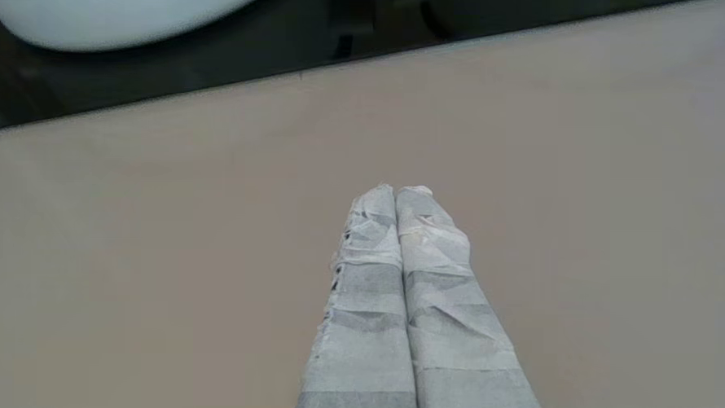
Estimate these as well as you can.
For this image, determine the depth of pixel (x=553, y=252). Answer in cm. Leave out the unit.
26.9

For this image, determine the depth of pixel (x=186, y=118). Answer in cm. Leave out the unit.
38.2

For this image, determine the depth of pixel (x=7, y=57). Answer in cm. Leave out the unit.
47.6

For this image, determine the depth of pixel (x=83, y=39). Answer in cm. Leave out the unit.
44.3

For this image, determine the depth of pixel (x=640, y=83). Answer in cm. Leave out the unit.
34.0

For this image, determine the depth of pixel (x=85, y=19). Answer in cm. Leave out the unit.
42.5

